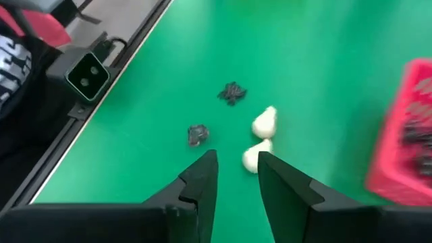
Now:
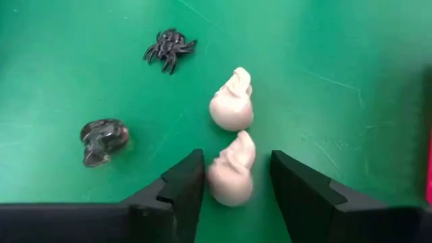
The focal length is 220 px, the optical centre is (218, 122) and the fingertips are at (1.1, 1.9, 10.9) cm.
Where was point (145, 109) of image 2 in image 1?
[217, 122]
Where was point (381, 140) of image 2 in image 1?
[346, 155]
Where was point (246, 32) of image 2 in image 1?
[276, 87]
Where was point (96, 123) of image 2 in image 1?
[194, 126]
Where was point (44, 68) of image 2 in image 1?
[165, 98]
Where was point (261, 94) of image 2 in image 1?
[282, 121]
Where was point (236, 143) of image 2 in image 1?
[261, 144]
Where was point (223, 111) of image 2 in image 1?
[258, 127]
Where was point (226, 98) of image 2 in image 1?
[260, 121]
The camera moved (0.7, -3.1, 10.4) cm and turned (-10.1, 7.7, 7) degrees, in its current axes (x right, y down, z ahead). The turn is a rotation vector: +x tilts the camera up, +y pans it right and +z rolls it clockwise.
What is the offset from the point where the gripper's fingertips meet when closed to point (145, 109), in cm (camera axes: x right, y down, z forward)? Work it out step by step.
Match in image 1: (217, 122)
Lens distortion: small
Corrected for the turn = (217, 122) rotated by (10.1, -7.7, -7) degrees = (185, 85)
Parallax in x = 185 − 145 = 40 px
Pixels from centre = 185 − 218 = -33 px
Depth = (focal length × move right − pixels from centre × move ahead) ÷ parallax = (220 × 0.7 − (-33) × 10.4) ÷ 40 = (154 − (-343.2)) ÷ 40 = 497.2 ÷ 40 = 12.4 cm
Right of the camera = (x − centre x) × depth ÷ focal length = (145 − 218) × 12.4 ÷ 220 = -4.1 cm
Down from the camera = (y − centre y) × depth ÷ focal length = (109 − 122) × 12.4 ÷ 220 = -0.7 cm
From the fingertips = (right, down, depth) − fingertips = (-4.1, -0.7, 12.4) − (1.1, 1.9, 10.9) = (-5.2, -2.6, 1.5) cm
Would closing now pinch that exact spot? no
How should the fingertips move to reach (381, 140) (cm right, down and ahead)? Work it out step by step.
Match in image 1: (346, 155)
Lens distortion: small
Corrected for the turn = (346, 155) rotated by (10.1, -7.7, -7) degrees = (309, 102)
Parallax in x = 309 − 381 = -72 px
Pixels from centre = 309 − 218 = 91 px
Depth = (focal length × move right − pixels from centre × move ahead) ÷ parallax = (220 × 0.7 − 91 × 10.4) ÷ (-72) = (154 − 946.4) ÷ (-72) = -792.4 ÷ (-72) = 11.0 cm
Right of the camera ≈ 8.3 cm
Down from the camera ≈ 0.9 cm
From the fingertips = (right, down, depth) − fingertips = (8.3, 0.9, 11.0) − (1.1, 1.9, 10.9) = (7.2, -1.0, 0.1) cm
Would closing now pinch that exact spot? no
